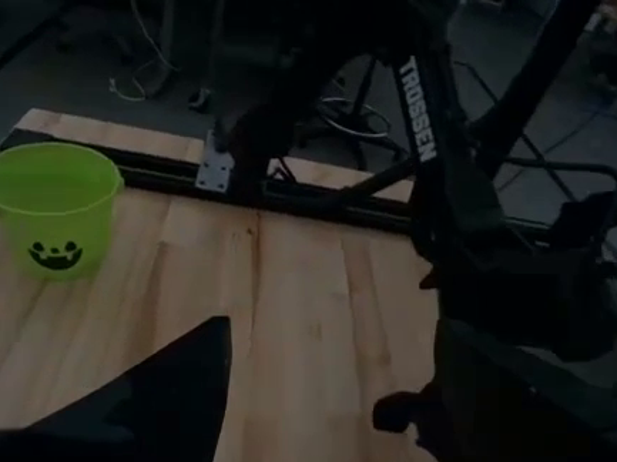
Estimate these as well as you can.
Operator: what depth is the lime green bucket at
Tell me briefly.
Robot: 58.5 cm, roughly.
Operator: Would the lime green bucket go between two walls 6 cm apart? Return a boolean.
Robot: false
